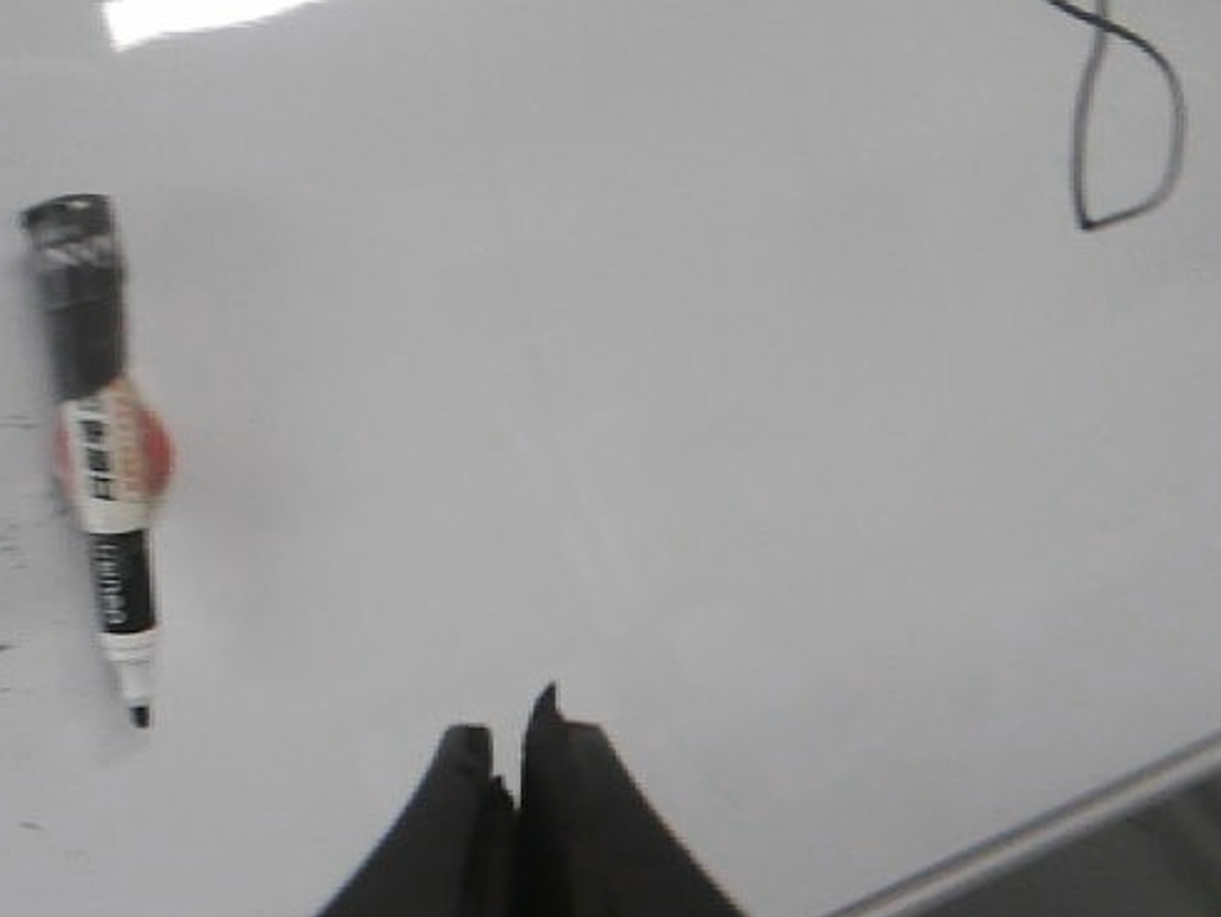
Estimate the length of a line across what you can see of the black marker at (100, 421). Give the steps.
True size ≈ 13.8 cm
Edges: (65, 199), (148, 723)
Size in pixels = √((148 - 65)² + (723 - 199)²) = 531 px
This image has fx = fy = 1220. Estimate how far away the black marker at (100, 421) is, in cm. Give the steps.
Distance = focal length × true size / size in pixels = 1220 × 13.8 / 531 = 31.7 cm
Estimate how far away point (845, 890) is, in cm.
47.6
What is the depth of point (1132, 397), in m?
0.438
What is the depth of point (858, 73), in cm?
36.5
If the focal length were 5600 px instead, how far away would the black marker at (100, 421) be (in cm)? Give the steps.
Distance = focal length × true size / size in pixels = 5600 × 13.8 / 531 = 145.5 cm
